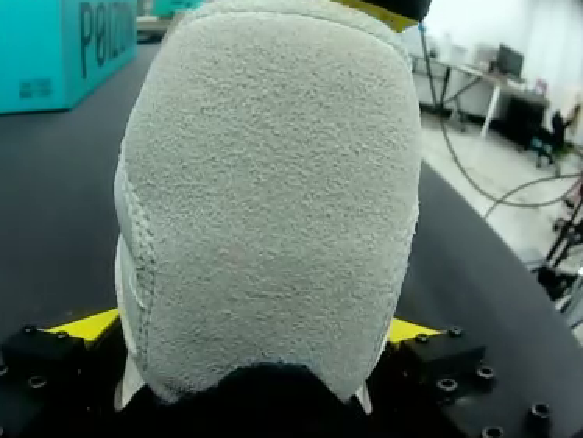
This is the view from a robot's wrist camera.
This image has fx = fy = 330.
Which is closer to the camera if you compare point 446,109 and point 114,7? Point 114,7
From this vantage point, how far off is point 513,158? 10 feet
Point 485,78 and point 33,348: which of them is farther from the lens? Point 485,78
